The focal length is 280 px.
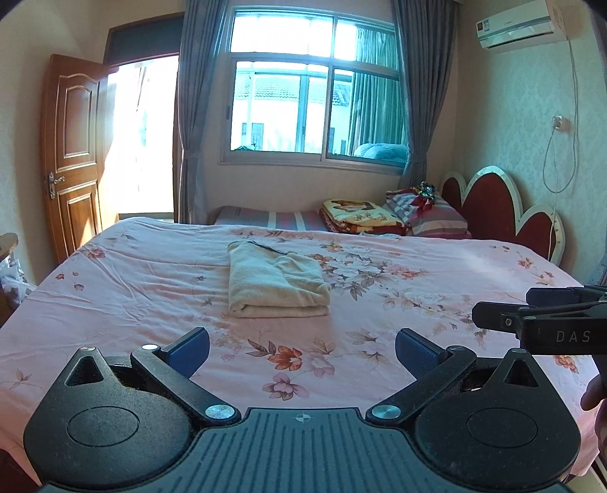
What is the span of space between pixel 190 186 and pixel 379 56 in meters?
1.96

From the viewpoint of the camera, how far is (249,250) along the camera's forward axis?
28.04 inches

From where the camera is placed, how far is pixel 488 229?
1724 mm

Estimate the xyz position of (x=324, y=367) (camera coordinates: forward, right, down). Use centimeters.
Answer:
(41.9, 3.2, 15.9)

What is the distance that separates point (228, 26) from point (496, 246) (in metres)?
2.40

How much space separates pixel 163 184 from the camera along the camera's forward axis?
2.85 metres

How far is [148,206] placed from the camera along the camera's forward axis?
2.83 metres

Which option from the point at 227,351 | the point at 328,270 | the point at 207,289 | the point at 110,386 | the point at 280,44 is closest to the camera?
the point at 110,386

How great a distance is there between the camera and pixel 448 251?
3.026ft

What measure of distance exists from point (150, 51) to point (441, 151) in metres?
2.67

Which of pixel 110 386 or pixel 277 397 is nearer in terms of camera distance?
pixel 110 386

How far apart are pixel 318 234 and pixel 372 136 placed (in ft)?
6.22

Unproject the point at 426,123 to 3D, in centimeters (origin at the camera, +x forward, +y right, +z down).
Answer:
(204.4, 103.2, -119.6)

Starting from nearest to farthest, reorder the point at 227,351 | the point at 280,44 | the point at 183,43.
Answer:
the point at 227,351
the point at 183,43
the point at 280,44

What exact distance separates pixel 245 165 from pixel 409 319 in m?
1.95

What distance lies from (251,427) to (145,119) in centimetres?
347.4

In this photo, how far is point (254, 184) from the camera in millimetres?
2201

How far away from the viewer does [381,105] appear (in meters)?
2.24

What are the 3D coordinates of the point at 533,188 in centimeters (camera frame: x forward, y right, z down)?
(133.8, 146.4, -48.7)

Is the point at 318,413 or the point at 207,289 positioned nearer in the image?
the point at 318,413

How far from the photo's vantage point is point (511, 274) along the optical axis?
794 millimetres

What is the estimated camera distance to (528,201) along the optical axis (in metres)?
1.39

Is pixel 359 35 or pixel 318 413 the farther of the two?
pixel 359 35
